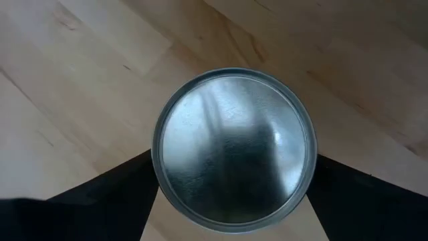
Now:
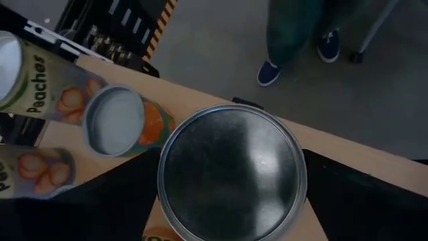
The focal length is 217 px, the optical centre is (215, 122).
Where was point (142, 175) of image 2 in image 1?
on the gripper
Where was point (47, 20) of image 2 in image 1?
out of view
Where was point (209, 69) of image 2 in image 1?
out of view
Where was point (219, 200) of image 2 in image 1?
moved
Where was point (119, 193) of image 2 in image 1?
on the gripper
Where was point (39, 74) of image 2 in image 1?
out of view
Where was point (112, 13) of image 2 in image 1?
out of view
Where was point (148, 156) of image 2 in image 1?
on the gripper
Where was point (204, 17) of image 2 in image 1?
out of view
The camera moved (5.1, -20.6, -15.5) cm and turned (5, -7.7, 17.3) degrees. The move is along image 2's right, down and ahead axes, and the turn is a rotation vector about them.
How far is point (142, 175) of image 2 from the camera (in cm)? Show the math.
Match in image 1: it moves with the camera, so can't triangulate
Estimated depth ≈ 8.1 cm
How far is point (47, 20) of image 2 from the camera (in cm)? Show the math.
Match in image 1: out of view, so can't triangulate
Estimated depth ≈ 162.4 cm
